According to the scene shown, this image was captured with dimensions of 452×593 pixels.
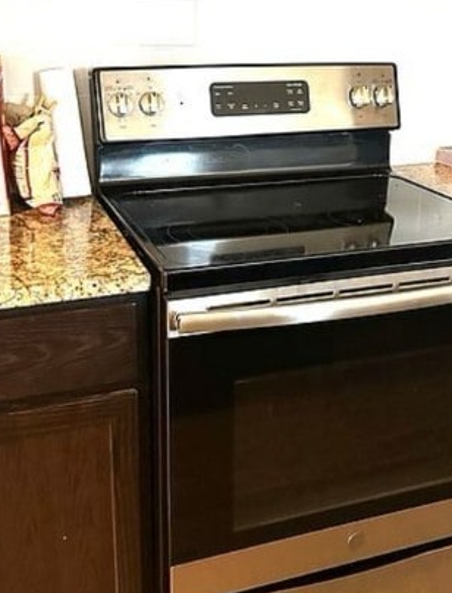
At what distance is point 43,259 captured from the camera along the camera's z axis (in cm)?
143

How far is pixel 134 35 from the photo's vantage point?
5.91 feet

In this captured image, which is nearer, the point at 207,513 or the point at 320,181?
the point at 207,513

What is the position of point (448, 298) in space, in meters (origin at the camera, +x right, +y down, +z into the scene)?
(0.40, 0.00, 1.47)

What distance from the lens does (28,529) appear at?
4.88 feet

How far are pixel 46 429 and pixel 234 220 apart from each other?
0.53 m

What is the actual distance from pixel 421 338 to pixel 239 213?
45cm

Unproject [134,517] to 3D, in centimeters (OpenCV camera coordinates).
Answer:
(-16, 40, 154)

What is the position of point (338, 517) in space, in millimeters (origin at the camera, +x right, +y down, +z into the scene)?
(214, 415, 1592)

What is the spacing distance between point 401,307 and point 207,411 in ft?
1.25

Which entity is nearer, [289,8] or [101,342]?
[101,342]

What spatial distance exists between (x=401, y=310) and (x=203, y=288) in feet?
1.19

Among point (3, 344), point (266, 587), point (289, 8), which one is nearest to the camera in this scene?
point (3, 344)

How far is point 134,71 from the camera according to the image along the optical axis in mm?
1716

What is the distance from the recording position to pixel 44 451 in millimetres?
1439

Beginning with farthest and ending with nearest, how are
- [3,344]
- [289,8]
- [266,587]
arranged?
[289,8], [266,587], [3,344]

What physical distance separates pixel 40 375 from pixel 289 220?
574mm

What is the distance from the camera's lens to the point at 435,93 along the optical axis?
211 cm

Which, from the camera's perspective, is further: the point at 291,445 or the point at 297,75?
the point at 297,75

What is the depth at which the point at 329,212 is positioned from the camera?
169 cm

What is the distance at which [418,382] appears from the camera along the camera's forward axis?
61.5 inches

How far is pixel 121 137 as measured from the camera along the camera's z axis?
1.72 metres

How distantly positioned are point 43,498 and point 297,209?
29.4 inches
